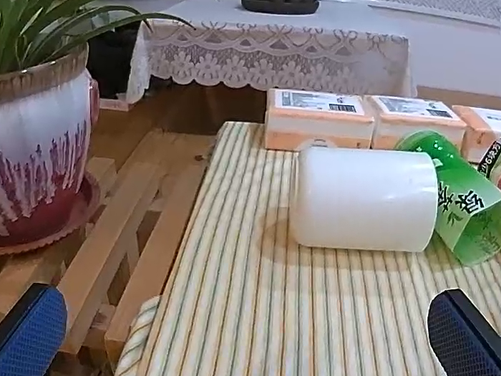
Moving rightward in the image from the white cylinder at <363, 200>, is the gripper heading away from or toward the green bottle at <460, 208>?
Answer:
toward
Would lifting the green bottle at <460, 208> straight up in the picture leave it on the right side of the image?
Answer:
yes
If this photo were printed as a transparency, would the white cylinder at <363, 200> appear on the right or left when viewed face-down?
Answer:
left
